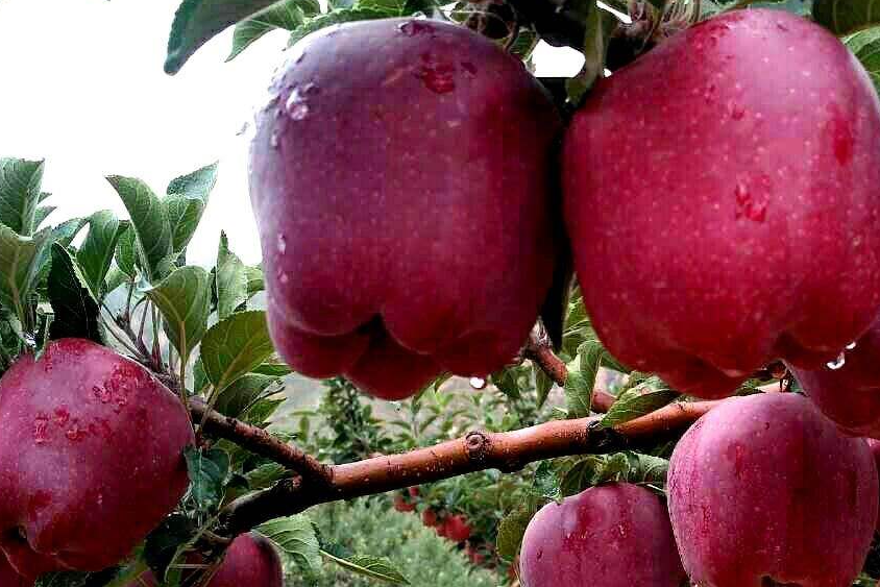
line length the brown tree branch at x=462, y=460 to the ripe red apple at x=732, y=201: 287 millimeters
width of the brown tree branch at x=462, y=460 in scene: 13 millimeters
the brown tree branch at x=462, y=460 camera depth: 586 millimeters
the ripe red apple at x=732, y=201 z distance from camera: 324 millimeters
